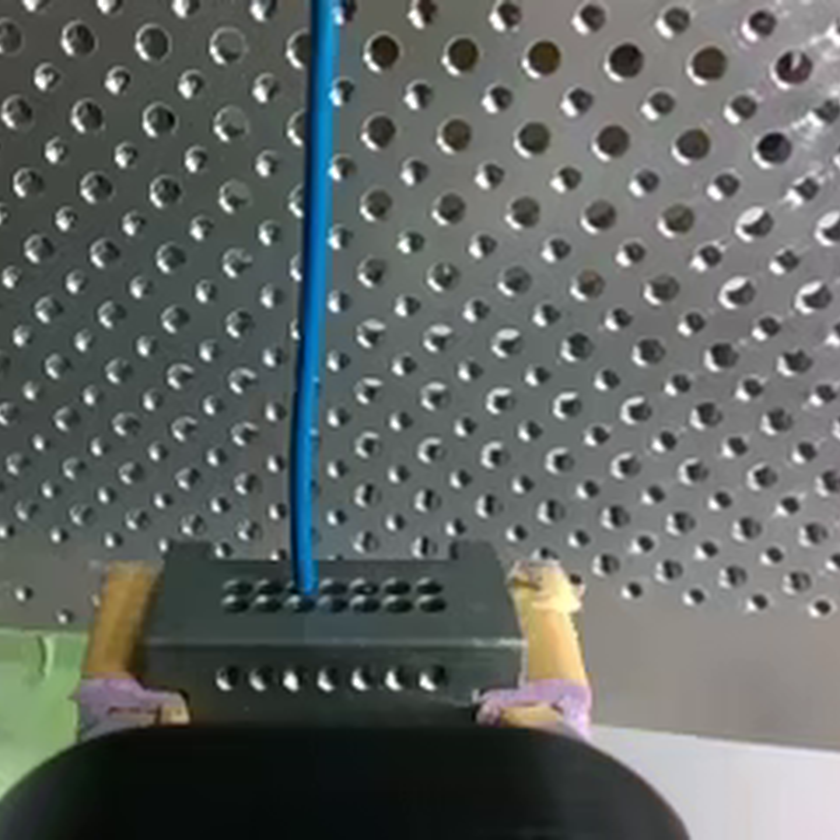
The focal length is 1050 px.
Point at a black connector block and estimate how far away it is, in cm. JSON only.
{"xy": [330, 628], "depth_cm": 10.7}
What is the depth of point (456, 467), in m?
0.334
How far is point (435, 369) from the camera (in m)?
0.315
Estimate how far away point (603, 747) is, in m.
0.398
